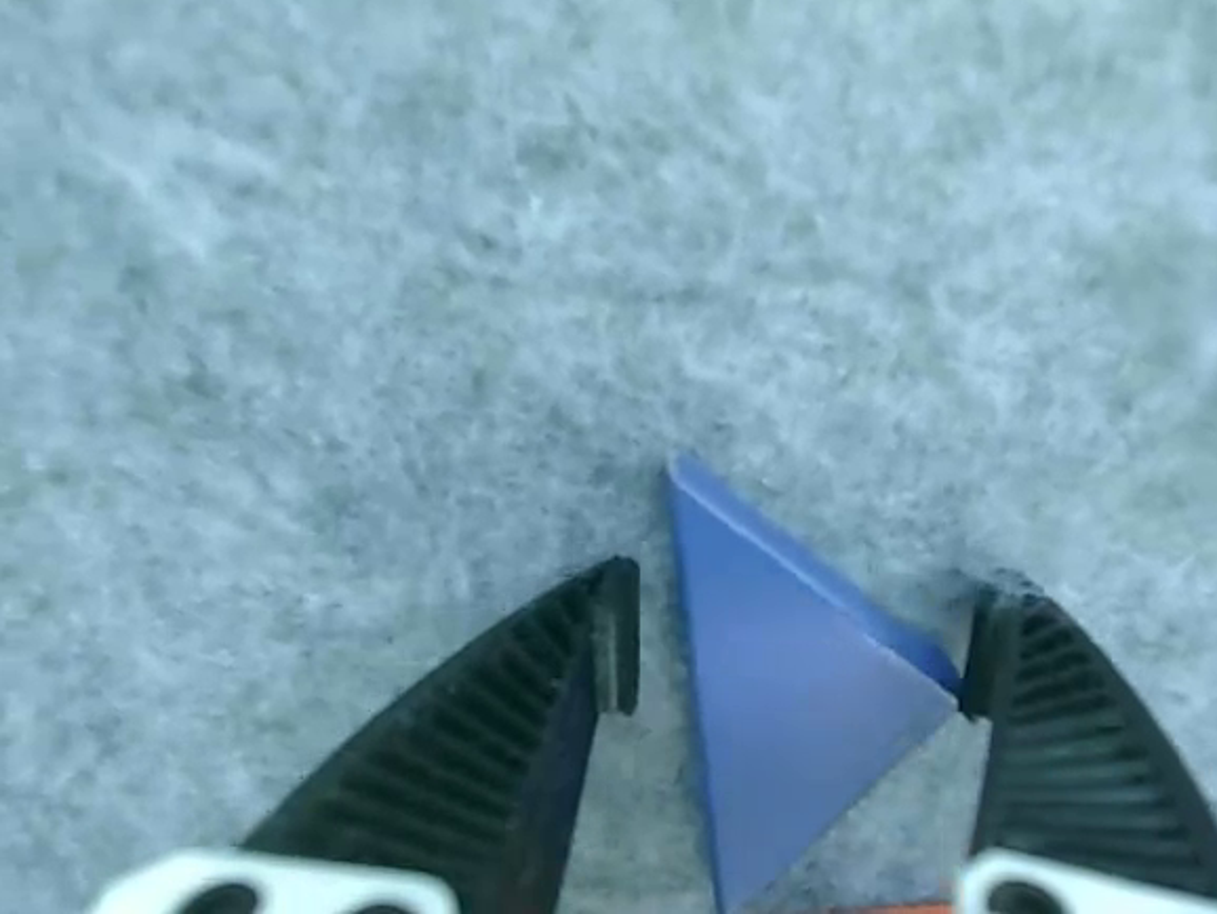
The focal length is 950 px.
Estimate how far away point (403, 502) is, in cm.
11.9
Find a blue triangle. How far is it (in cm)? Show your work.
Location: (815, 687)
Endpoints: (694, 685), (948, 658)
Apparent span = √((948 − 694)² + (685 − 658)²) = 255 px
True span ≈ 3.2 cm
Distance from the camera = focal length × true span ÷ apparent span = 950 × 3.2 ÷ 255 = 11.9 cm
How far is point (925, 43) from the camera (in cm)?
10.3
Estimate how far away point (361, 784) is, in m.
0.085
